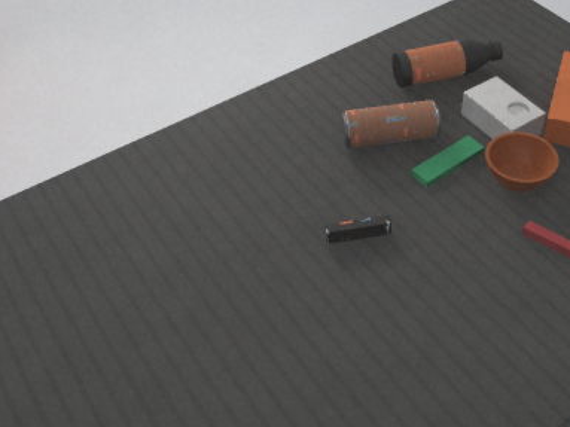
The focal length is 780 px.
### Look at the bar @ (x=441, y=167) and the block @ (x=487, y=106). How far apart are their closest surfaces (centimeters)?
2.9

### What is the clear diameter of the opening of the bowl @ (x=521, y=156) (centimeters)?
8.7

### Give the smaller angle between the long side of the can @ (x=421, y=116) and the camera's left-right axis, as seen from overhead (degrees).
6

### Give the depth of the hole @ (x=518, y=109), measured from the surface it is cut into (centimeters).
0.8

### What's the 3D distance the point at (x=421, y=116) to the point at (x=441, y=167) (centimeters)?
7.7

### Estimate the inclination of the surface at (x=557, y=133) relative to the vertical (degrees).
0

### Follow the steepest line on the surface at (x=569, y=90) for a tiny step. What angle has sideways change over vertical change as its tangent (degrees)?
90

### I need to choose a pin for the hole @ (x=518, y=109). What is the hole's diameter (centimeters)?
3.2

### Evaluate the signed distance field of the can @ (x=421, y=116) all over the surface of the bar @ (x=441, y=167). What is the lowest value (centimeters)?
2.4

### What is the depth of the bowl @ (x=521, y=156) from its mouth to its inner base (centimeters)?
3.6

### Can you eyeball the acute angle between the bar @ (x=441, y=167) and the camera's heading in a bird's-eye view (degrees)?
59

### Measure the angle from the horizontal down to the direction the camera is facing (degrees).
48

